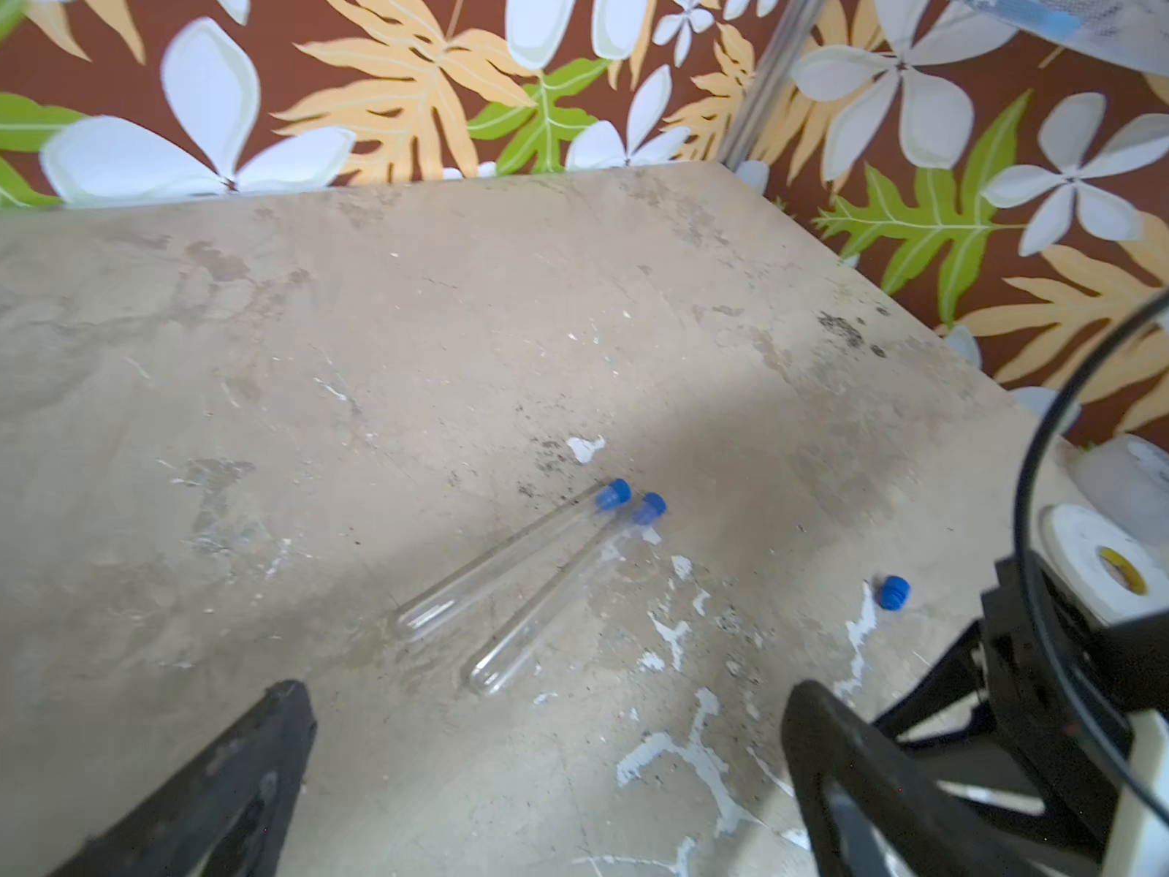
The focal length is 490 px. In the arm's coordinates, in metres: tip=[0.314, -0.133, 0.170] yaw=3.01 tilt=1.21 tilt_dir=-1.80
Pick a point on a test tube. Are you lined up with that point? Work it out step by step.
Test tube: pixel (476, 576)
Where the gripper would land, going straight down: (455, 816)
Error right in the picture ~ -0.001 m
Error up in the picture ~ 0.102 m
Picture right, in the arm's axes = (cos(yaw), sin(yaw)) = (cos(3.01), sin(3.01)) = (-0.991, 0.131)
Picture up, in the arm's axes = (-sin(yaw), cos(yaw)) = (-0.131, -0.991)
Move = error right * picture right + error up * picture up = -0.001 * (-0.991, 0.131) + 0.102 * (-0.131, -0.991) = (-0.012, -0.101) m
New position = tip + move = (0.314, -0.133) + (-0.012, -0.101) = (0.302, -0.234) m
Length of the move = sqrt((-0.012)**2 + (-0.101)**2) = 0.102 m
Lined up (within 0.02 m)? 0.102 >= 0.02, so no
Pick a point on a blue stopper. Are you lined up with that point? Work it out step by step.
Blue stopper: pixel (896, 589)
Where the gripper would land, going straight down: (455, 816)
Error right in the picture ~ 0.282 m
Error up in the picture ~ 0.123 m
Picture right, in the arm's axes = (cos(yaw), sin(yaw)) = (cos(3.01), sin(3.01)) = (-0.991, 0.131)
Picture up, in the arm's axes = (-sin(yaw), cos(yaw)) = (-0.131, -0.991)
Move = error right * picture right + error up * picture up = 0.282 * (-0.991, 0.131) + 0.123 * (-0.131, -0.991) = (-0.296, -0.085) m
New position = tip + move = (0.314, -0.133) + (-0.296, -0.085) = (0.018, -0.218) m
Length of the move = sqrt((-0.296)**2 + (-0.085)**2) = 0.308 m
Lined up (within 0.02 m)? 0.308 >= 0.02, so no
